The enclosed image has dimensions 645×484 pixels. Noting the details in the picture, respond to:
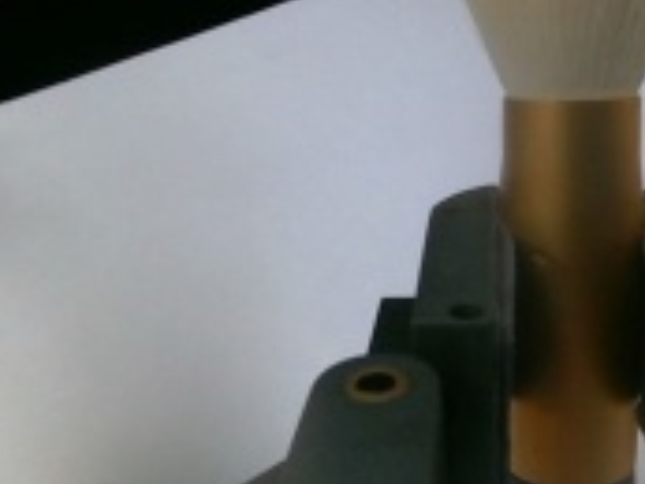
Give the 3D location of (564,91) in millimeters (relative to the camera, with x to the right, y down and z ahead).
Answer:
(22, -14, 70)

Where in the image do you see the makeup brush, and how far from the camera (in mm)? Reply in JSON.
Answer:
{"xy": [572, 135], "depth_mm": 71}

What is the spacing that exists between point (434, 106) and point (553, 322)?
1.169 feet

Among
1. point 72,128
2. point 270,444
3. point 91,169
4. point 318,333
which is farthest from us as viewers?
point 72,128

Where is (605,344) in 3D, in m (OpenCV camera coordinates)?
(0.029, 0.011, 0.079)

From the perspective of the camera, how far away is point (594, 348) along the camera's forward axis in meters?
0.079

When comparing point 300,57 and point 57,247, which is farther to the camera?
point 300,57

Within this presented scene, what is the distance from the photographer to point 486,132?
39.4 centimetres

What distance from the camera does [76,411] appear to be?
12.19 inches

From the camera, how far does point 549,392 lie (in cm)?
8.2

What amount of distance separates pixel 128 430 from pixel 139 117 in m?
0.233

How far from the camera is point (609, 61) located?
0.069 m

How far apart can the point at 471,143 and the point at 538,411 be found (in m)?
0.316

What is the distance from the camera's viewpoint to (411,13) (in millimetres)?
527

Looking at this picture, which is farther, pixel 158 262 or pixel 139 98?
pixel 139 98

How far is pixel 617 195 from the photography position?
73 mm

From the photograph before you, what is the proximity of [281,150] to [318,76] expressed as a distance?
8.1 cm

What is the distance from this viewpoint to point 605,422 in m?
0.082
